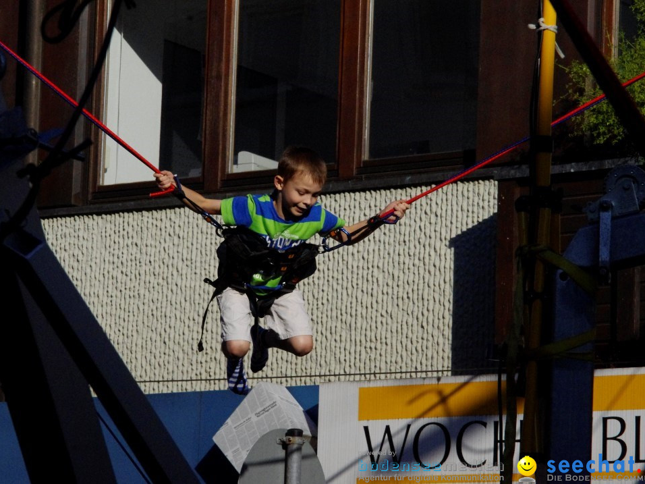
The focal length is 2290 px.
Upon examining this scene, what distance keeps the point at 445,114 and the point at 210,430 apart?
9.72 ft

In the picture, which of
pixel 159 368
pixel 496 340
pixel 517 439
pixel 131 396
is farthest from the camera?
pixel 159 368

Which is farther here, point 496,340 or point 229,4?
point 229,4

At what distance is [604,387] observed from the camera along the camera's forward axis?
13025 mm

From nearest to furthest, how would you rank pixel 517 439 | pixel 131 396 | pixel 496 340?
pixel 131 396, pixel 517 439, pixel 496 340

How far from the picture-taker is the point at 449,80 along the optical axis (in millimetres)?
17365

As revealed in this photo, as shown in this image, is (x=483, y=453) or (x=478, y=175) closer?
(x=483, y=453)

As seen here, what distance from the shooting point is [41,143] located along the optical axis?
23.9ft

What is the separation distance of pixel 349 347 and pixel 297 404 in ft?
4.55

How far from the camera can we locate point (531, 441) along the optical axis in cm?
715

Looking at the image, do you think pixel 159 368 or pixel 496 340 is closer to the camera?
pixel 496 340

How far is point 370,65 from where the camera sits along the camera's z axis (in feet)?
59.4

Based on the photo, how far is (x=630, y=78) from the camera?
1503 centimetres

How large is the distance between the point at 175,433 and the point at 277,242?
4510 millimetres

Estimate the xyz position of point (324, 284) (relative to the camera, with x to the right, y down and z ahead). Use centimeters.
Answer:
(1, 33, 1770)

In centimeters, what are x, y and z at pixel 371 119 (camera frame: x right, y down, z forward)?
(38, -96, 1802)

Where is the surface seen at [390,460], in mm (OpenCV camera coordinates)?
(426, 1355, 14253)

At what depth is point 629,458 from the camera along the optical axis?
12.7m

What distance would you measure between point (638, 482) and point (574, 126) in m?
3.86

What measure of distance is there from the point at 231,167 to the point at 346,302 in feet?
7.22

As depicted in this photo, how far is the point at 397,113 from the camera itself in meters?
17.8

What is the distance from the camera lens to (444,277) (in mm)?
16693

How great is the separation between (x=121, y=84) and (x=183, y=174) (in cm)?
143
